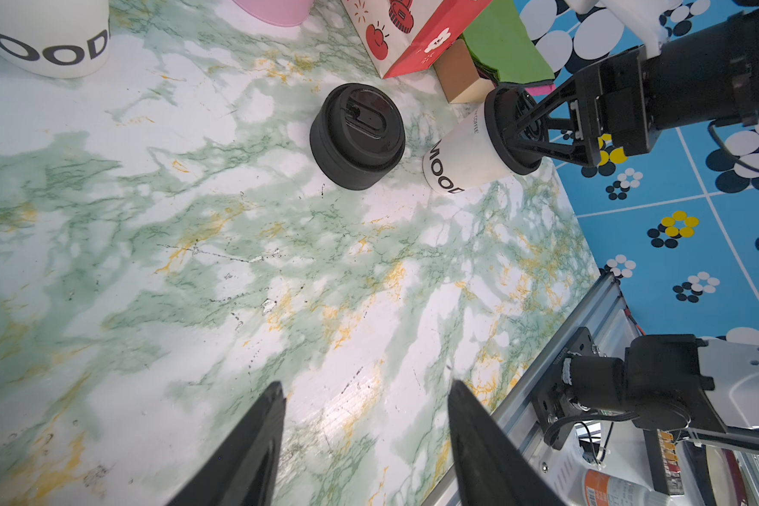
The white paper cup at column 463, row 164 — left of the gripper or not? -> no
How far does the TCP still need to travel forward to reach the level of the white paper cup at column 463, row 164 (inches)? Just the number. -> 9.9
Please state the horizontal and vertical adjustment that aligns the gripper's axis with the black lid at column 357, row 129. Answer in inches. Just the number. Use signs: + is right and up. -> [-0.1, 1.8]
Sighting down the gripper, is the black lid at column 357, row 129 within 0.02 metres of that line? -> no
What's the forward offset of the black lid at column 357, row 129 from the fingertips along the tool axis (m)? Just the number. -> 0.208
